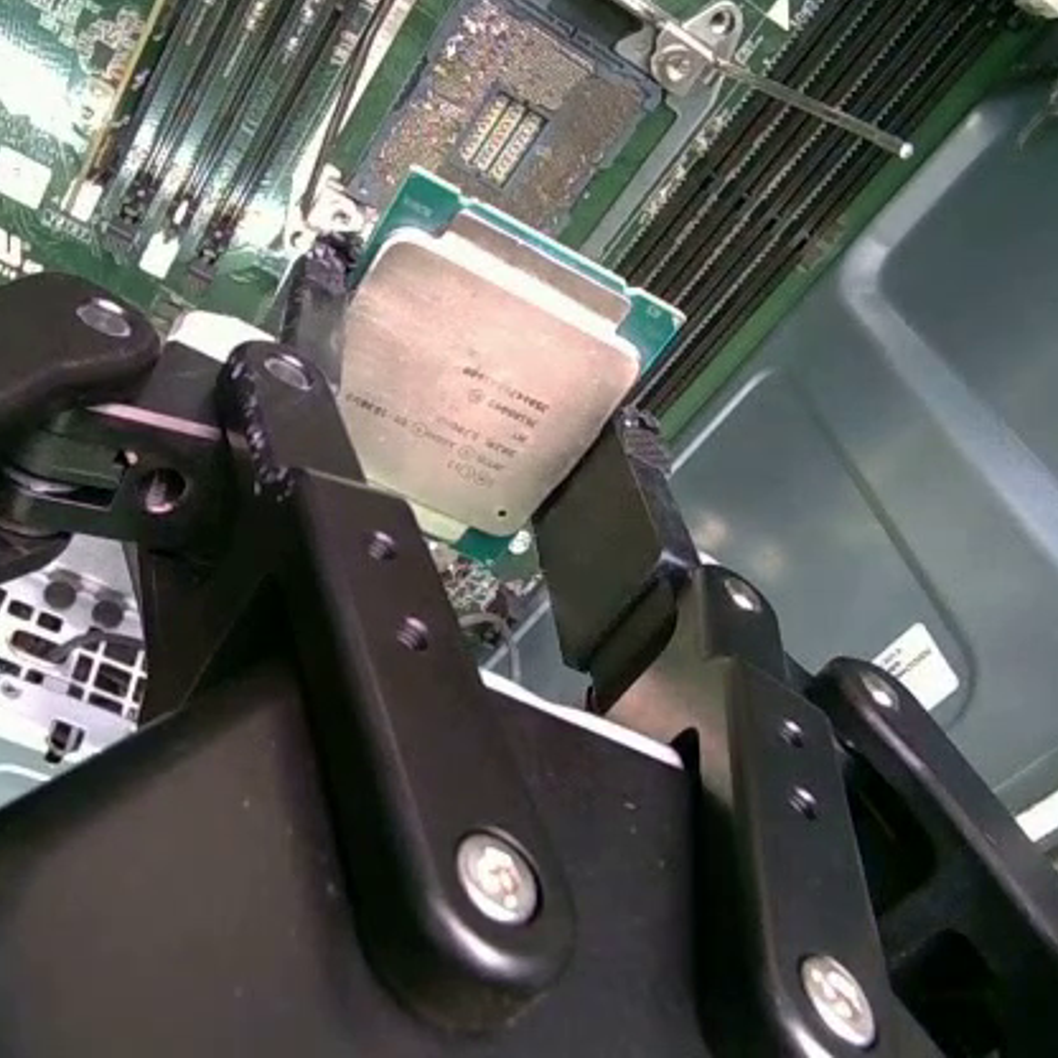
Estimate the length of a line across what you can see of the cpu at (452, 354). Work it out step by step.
Real size ~ 4.2 cm
Edges: (351, 298), (596, 434)
Size in the image = sqrt((596 - 351)**2 + (434 - 298)**2) = 280 px
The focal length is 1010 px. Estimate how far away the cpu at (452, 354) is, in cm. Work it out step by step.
Depth = focal length * real size / size in the image = 1010 * 4.2 / 280 = 15.2 cm
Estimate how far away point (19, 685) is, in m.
0.24
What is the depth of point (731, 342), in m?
0.27
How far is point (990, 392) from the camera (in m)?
0.20
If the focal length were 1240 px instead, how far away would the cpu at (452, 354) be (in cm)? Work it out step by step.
Depth = focal length * real size / size in the image = 1240 * 4.2 / 280 = 18.6 cm
